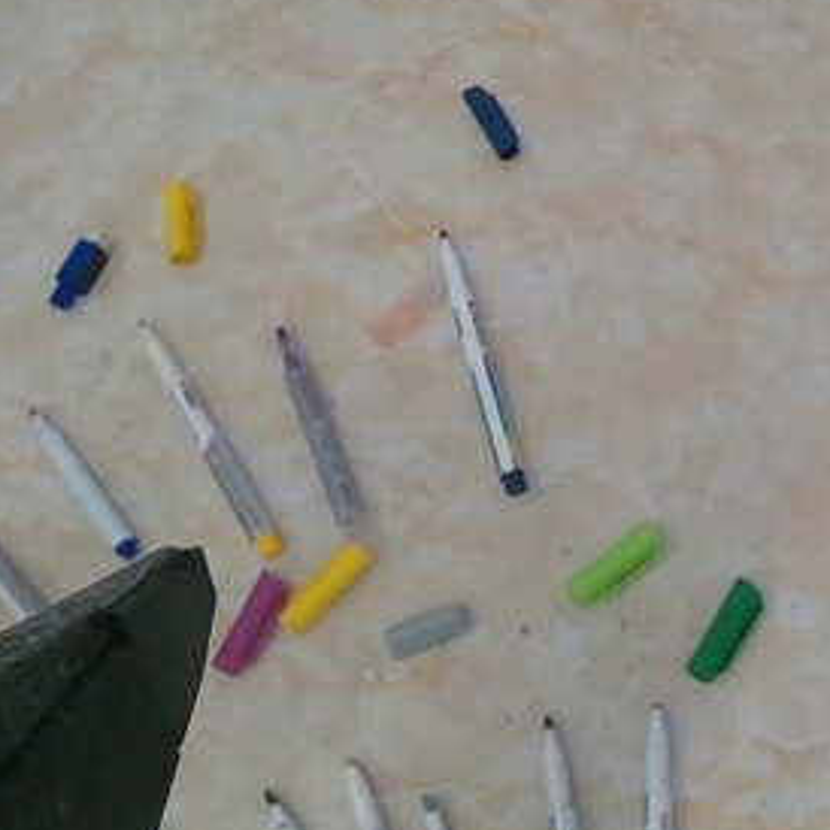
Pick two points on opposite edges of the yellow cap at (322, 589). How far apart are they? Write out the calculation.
True size ≈ 4.3 cm
Opposite edges: (285, 627), (364, 548)
Size in pixels = √((364 − 285)² + (627 − 548)²) = 112 px
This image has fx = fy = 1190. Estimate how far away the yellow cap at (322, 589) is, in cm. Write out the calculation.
Depth = focal length × true size / size in pixels = 1190 × 4.3 / 112 = 45.7 cm
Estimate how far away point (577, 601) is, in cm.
46.4
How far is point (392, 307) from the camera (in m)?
0.53
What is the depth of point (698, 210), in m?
0.55
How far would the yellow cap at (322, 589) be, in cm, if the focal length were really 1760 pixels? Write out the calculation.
Depth = focal length × true size / size in pixels = 1760 × 4.3 / 112 = 67.6 cm
